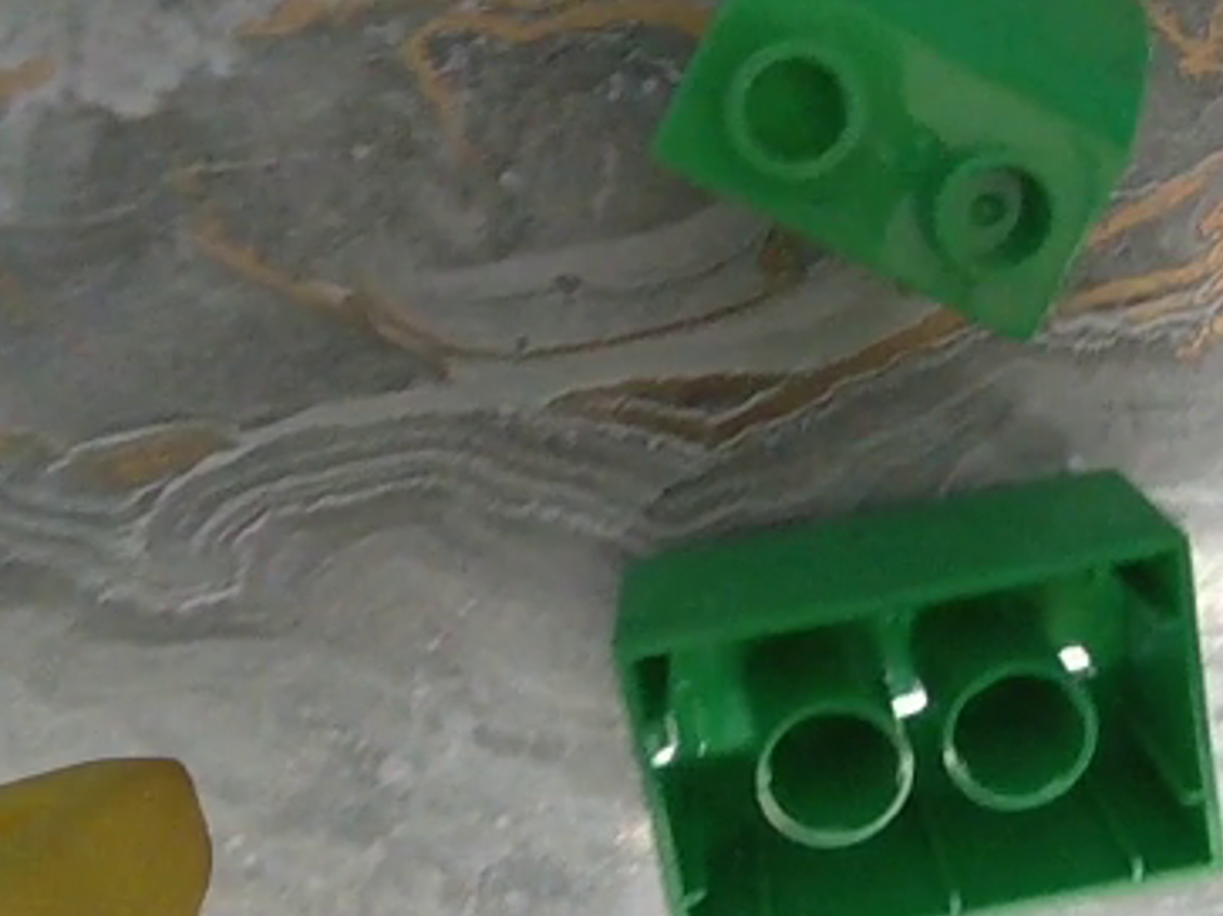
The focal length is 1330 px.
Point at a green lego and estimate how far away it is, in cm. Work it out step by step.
Location: (881, 648)
Edges: (883, 509), (966, 915)
Apparent span = √((966 − 883)² + (915 − 509)²) = 414 px
Real span ≈ 3.6 cm
Depth = focal length × real span / apparent span = 1330 × 3.6 / 414 = 11.6 cm
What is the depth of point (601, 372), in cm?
12.5
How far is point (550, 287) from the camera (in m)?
0.123
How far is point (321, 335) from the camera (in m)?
0.122
